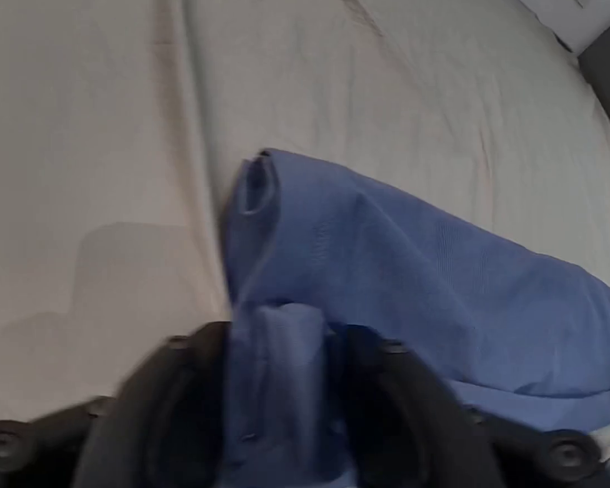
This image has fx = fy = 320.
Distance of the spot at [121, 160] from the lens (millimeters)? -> Close to 115 millimeters.
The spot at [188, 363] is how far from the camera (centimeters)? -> I'd say 7.8 centimeters.
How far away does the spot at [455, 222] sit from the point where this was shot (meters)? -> Roughly 0.176 meters.
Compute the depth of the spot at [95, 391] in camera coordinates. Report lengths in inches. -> I'd say 3.5 inches.
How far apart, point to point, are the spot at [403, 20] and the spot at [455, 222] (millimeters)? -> Just about 219 millimeters.
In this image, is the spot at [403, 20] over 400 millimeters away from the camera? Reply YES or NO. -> NO.
